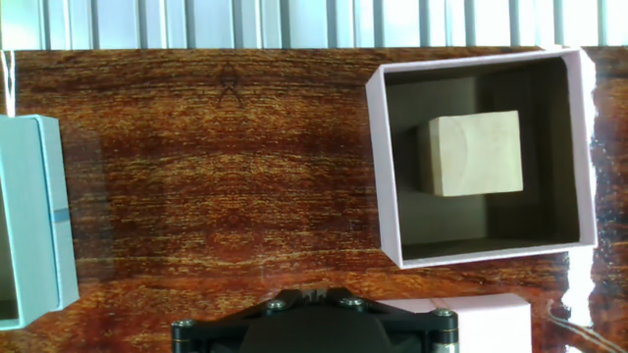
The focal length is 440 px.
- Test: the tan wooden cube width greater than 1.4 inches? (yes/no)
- yes
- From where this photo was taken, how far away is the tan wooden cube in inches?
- 12.9 inches
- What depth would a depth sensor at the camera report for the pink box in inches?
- 13.5 inches
